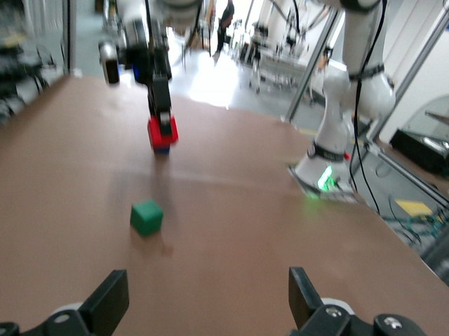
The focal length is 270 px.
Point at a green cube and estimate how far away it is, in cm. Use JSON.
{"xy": [146, 218], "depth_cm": 56.3}
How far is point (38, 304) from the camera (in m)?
0.413
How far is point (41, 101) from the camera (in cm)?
99.0
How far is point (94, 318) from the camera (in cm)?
11.5
